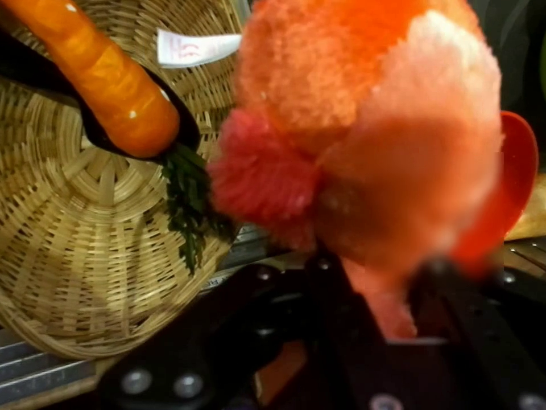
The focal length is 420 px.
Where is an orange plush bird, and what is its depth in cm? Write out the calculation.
Position in the image: (357, 164)
Edges: (229, 117), (492, 185)
Size in the image = √((492 − 229)² + (185 − 117)²) = 272 px
Real size ≈ 8.1 cm
Distance = focal length × real size / size in the image = 420 × 8.1 / 272 = 12.5 cm
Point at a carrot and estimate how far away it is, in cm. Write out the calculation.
Position in the image: (137, 115)
Edges: (71, 82), (117, 45)
Size in the image = √((117 − 71)² + (82 − 45)²) = 59 px
Real size ≈ 2.9 cm
Distance = focal length × real size / size in the image = 420 × 2.9 / 59 = 20.6 cm
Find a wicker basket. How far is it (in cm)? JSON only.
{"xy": [44, 206], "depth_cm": 26.9}
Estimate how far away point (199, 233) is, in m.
0.257
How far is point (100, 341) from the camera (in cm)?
25.2
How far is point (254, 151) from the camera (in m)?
0.127
